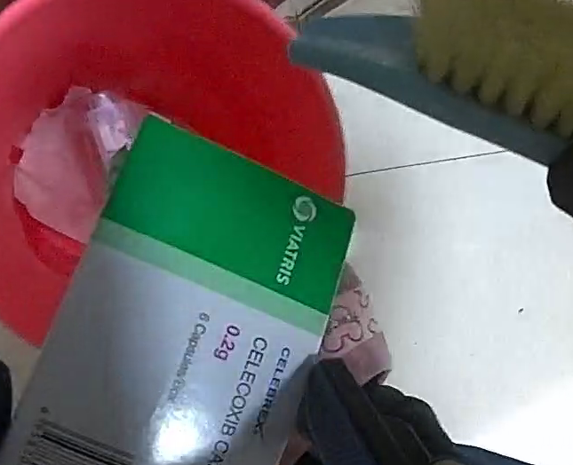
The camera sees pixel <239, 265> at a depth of 106 mm.
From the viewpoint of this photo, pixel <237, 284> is 105 mm away.
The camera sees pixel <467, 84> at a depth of 106 mm.
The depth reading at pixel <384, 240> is 536 mm.
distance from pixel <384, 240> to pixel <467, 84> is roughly 436 mm
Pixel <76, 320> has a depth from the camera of 91 mm.
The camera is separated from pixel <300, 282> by 111 mm.
